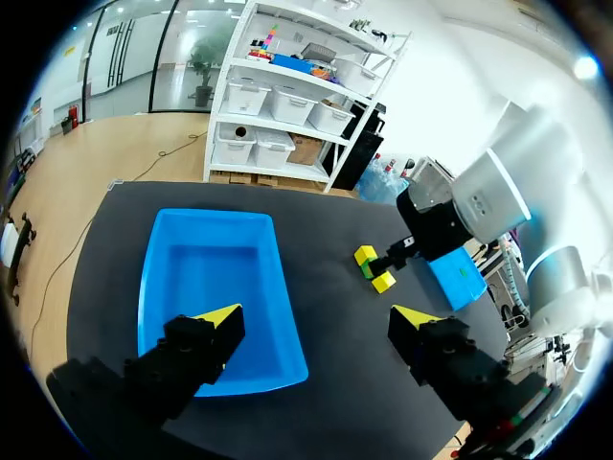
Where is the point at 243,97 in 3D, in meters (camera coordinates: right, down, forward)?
(-0.477, -0.906, 1.048)

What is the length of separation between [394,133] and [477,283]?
209.1 centimetres

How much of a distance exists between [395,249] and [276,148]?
1.409 meters

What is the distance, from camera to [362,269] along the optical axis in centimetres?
39.8

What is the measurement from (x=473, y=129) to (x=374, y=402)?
11.892 ft

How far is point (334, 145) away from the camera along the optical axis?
1828mm

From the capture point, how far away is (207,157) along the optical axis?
1274 millimetres

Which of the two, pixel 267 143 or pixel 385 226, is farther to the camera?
pixel 267 143

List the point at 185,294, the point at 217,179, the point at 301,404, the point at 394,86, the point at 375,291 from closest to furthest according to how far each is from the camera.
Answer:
the point at 301,404, the point at 185,294, the point at 375,291, the point at 217,179, the point at 394,86

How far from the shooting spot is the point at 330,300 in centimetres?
32.5

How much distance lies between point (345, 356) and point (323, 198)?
0.372 m

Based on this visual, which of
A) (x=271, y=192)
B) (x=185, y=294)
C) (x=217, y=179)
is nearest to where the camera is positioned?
(x=185, y=294)

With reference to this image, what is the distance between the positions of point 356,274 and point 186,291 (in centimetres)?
30.3

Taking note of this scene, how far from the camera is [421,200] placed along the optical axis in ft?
0.879

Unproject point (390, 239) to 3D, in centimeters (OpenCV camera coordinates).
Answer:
(20.0, 1.3, 51.8)

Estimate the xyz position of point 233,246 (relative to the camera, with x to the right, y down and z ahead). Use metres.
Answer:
(-0.135, 0.020, 0.311)

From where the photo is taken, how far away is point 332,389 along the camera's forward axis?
22.1 centimetres

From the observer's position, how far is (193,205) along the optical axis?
33.4 cm

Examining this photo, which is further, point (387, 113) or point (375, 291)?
point (387, 113)

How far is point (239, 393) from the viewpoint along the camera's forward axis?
13.1 centimetres

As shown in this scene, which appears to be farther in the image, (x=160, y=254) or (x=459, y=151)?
(x=459, y=151)

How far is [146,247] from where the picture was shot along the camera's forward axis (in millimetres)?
239

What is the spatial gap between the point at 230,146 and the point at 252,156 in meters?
0.268
